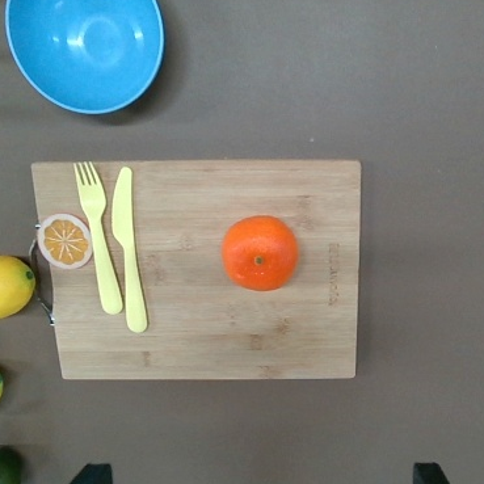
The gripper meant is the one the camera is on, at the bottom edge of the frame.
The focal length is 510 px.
Still short of the orange at column 259, row 244 after the jaws advance 800 mm straight ahead? True or false?
false
In which direction and by how much should the end effector translate sideways to align with the knife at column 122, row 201?
left by 165 mm
lateral delta fingertips to the orange at column 259, row 244
left by 25 mm
How far is the knife in front of your fingers, counting only the direction they point?
357 mm
